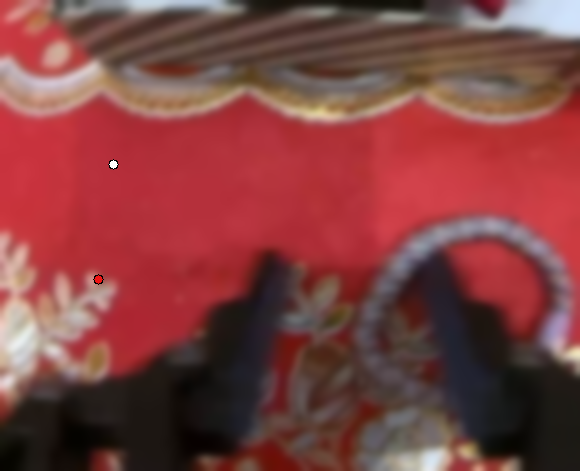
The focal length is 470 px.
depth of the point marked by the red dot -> It's about 140 mm away.
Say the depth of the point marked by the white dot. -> That's 143 mm.
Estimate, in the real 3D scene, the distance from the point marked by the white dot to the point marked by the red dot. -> Around 37 mm.
